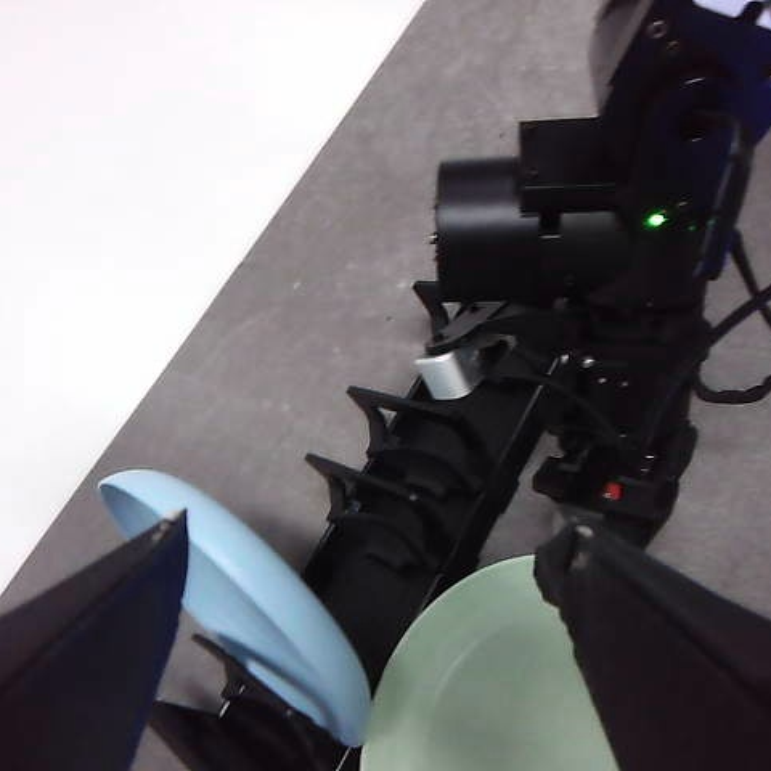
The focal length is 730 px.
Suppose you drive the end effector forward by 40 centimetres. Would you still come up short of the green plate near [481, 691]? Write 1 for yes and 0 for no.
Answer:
0
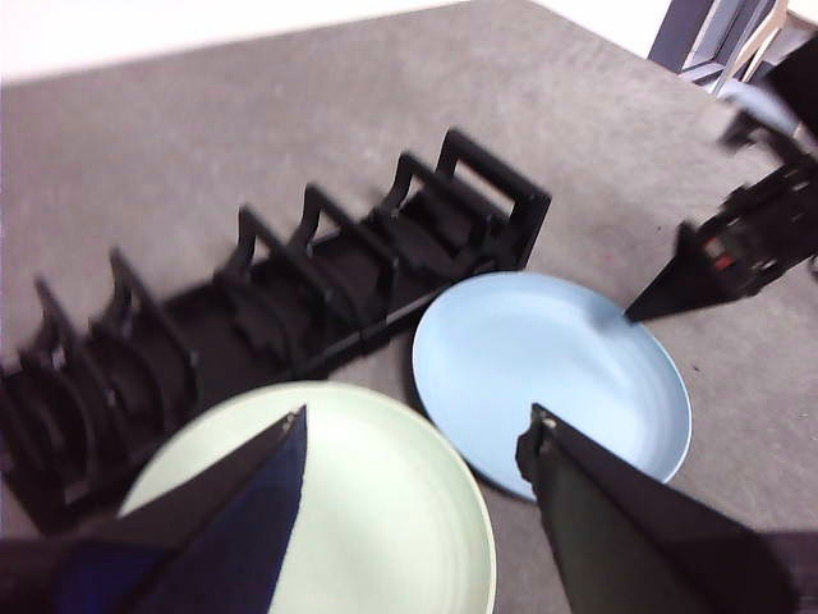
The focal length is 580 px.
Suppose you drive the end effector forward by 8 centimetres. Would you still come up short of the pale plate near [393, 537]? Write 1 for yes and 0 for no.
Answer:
1
